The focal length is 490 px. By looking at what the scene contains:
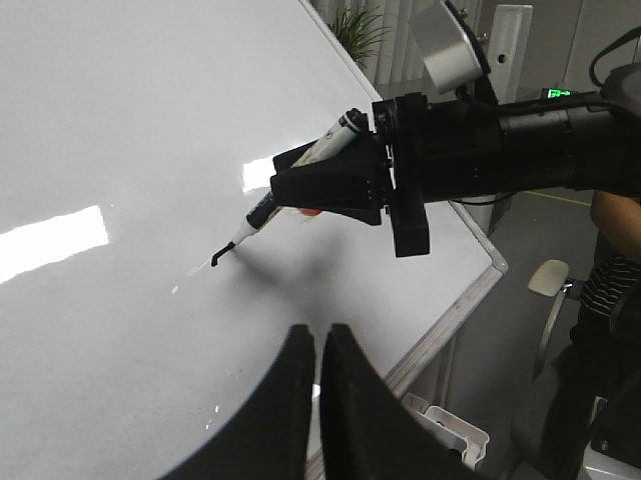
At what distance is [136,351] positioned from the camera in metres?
0.28

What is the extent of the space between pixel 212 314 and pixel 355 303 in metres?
0.13

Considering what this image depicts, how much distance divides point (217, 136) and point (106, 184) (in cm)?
10.7

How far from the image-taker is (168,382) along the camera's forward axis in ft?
0.91

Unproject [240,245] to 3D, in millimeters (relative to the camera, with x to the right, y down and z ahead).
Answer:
(-59, 19, 360)

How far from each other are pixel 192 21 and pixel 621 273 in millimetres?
1024

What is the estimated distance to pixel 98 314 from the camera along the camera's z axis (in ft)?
0.90

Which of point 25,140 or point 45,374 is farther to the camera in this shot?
point 25,140

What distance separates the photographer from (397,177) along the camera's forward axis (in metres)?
0.30

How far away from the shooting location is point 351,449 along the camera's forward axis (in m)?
0.07

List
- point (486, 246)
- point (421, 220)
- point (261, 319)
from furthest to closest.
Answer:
point (486, 246)
point (261, 319)
point (421, 220)

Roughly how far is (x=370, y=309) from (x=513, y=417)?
29.66 inches

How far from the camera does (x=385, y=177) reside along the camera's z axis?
309 millimetres

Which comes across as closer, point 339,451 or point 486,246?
point 339,451

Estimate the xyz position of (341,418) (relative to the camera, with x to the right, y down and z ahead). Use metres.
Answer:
(0.003, 0.030, 0.076)

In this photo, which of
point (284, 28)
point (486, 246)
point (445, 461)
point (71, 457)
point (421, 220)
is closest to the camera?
point (445, 461)

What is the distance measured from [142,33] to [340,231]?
23.0cm

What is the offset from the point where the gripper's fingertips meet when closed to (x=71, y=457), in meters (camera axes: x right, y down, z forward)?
(-0.117, 0.079, 0.118)

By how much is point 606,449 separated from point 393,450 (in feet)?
1.70

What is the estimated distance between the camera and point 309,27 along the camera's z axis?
0.58 m

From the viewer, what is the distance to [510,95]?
55.2 cm

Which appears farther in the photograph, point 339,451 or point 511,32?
point 511,32

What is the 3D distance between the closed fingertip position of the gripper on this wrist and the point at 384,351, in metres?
0.30

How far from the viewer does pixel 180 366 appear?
11.31 inches

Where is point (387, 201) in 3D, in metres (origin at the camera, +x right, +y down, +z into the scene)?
(0.043, -0.012, 0.317)

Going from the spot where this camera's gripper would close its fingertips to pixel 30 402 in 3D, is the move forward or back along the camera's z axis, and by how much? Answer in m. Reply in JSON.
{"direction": "forward", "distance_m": 0.119}

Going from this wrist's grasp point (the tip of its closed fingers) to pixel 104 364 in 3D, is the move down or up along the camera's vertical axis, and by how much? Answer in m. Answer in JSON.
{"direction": "down", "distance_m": 0.043}
